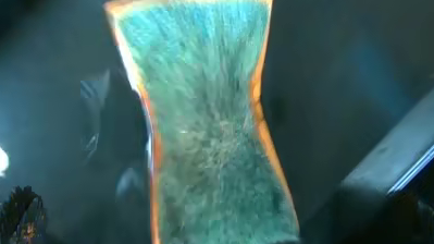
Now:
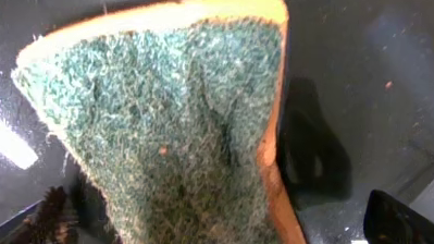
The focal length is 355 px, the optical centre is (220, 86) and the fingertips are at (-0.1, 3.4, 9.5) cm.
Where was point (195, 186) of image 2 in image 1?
[213, 95]
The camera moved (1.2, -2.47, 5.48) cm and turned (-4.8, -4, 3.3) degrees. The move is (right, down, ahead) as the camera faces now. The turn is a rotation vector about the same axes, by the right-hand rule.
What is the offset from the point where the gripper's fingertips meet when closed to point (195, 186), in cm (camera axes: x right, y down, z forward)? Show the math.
Same point in image 1: (213, 95)
Lens distortion: small
With the camera's turn undone = (213, 95) rotated by (4.8, 4, -3.3) degrees = (237, 65)
Shift in y = 65 - 186 = -121 px
Pixels from centre = 65 - 86 = -21 px
Depth = (focal length * move down - pixels from centre * move ahead) / shift = (355 * (-2.47) - (-21) * 5.48) / (-121) = (-876.85 - (-115.08)) / (-121) = -761.77 / (-121) = 6.3 cm
Right of the camera = (x - centre x) * depth / focal length = (195 - 220) * 6.3 / 355 = -0.4 cm
Down from the camera = (y - centre y) * depth / focal length = (186 - 86) * 6.3 / 355 = 1.8 cm
From the fingertips = (right, down, depth) - fingertips = (-0.4, 1.8, 6.3) - (-0.1, 3.4, 9.5) = (-0.3, -1.6, -3.2) cm
Between the fingers? no
